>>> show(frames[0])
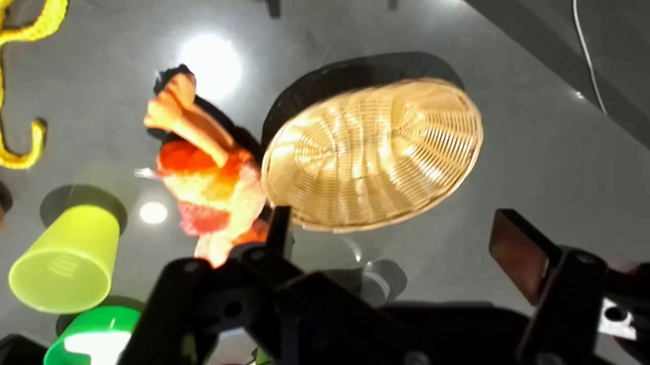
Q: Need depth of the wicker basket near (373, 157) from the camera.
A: 0.417 m
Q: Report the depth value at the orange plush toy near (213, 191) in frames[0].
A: 0.324 m
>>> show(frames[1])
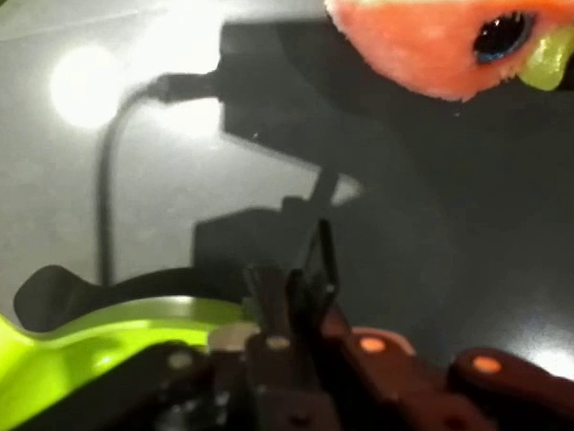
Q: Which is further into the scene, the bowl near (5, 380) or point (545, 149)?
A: point (545, 149)
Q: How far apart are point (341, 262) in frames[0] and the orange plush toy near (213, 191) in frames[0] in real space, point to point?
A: 0.231 m
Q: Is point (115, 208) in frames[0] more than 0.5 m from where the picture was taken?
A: no
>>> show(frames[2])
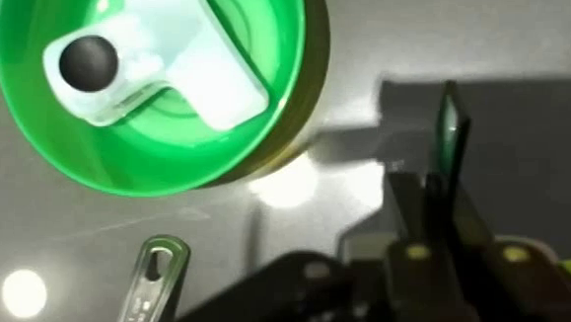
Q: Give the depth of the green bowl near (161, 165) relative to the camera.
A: 0.297 m
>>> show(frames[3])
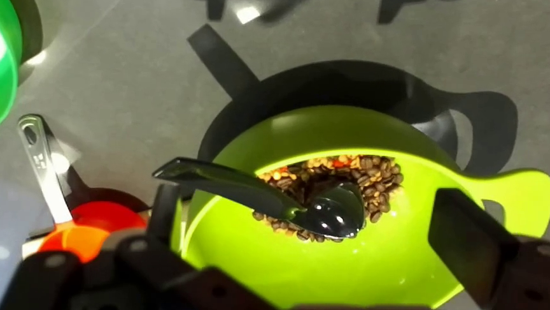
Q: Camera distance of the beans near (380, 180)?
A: 0.352 m
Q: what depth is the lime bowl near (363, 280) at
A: 0.372 m
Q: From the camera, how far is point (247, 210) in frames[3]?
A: 0.371 m
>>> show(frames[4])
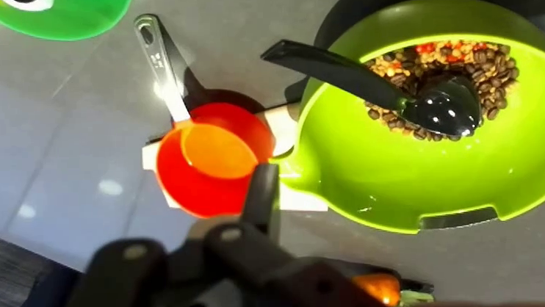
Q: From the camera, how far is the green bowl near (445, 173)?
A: 0.420 m
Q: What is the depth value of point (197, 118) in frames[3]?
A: 0.328 m
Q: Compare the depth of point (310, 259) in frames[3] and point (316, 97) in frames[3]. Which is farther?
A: point (310, 259) in frames[3]
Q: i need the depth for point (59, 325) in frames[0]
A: 0.446 m
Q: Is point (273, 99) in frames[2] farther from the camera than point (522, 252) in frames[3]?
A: yes
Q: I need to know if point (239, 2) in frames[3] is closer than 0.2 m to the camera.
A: no
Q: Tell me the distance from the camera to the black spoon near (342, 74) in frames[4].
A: 0.297 m
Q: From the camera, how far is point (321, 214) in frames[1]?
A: 0.317 m
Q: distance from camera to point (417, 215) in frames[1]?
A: 0.318 m
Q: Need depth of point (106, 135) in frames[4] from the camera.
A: 0.499 m
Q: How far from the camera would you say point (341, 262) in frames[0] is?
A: 0.497 m
